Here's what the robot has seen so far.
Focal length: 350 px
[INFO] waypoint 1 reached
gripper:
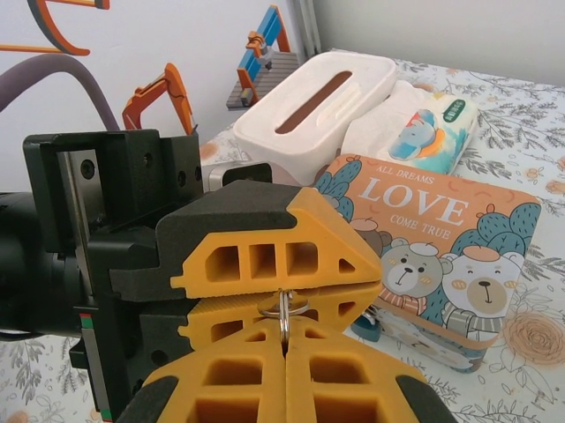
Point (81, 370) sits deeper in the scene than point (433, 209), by 7.5 cm.
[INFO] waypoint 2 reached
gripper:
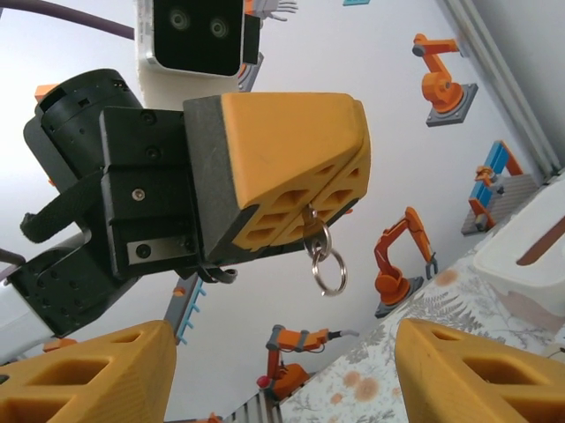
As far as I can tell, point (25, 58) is 50.9 cm from the camera.
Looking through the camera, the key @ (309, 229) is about 12.0 cm away.
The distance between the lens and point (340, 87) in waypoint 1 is 40.8 cm.
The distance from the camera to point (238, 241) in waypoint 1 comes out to 9.9 cm.
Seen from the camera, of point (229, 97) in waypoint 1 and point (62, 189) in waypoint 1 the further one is point (229, 97) in waypoint 1.
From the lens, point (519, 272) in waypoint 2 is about 40.3 cm away.
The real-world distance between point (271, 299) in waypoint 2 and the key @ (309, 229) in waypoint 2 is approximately 57.4 cm.
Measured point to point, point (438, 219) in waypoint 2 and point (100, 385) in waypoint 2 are 73.0 cm apart.
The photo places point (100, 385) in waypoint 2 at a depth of 6.2 cm.
